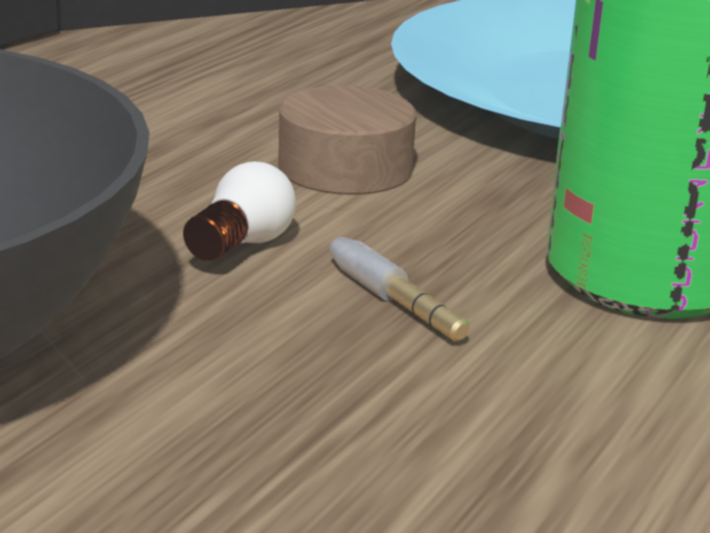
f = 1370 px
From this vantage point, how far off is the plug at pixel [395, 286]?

36.9 centimeters

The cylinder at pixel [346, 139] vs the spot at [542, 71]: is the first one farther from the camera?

nope

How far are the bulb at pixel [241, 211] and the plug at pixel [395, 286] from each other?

5.0 centimeters

